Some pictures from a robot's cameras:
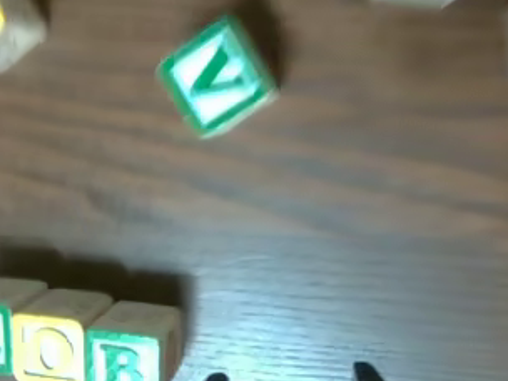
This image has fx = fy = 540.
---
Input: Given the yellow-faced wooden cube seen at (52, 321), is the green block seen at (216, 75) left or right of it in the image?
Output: Right
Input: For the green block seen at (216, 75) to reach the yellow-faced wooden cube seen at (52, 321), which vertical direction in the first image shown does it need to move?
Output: Down
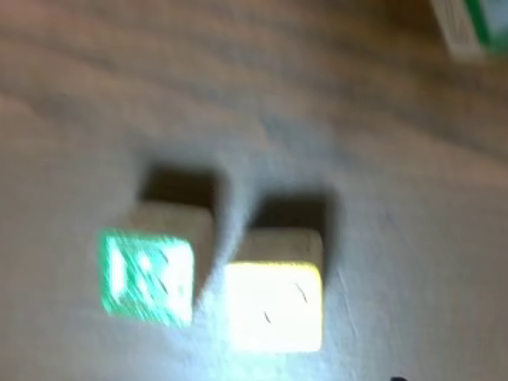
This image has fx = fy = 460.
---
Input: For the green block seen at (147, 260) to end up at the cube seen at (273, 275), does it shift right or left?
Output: Right
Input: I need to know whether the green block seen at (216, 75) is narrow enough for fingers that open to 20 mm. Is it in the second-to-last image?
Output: No
